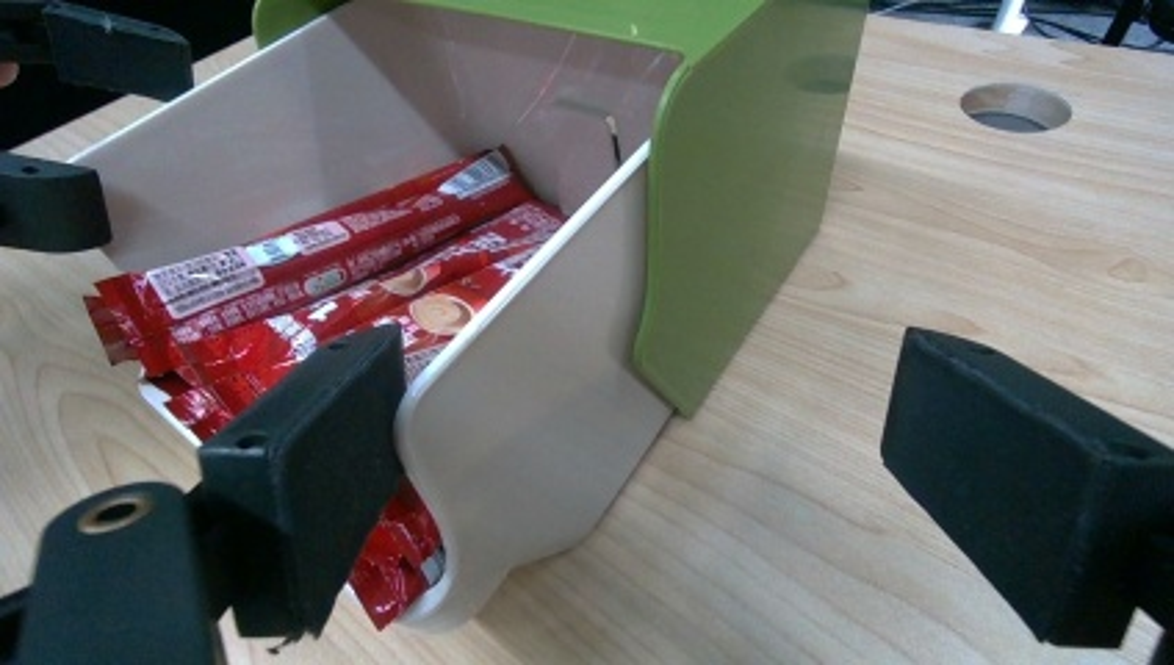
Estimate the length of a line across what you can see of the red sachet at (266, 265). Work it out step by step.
Physical span ~ 13.5 cm
Endpoints: (123, 331), (506, 157)
Apparent span = sqrt((506 - 123)**2 + (331 - 157)**2) = 421 px
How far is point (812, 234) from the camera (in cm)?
25.7
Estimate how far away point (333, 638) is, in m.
0.176
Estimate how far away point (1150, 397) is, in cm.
19.6
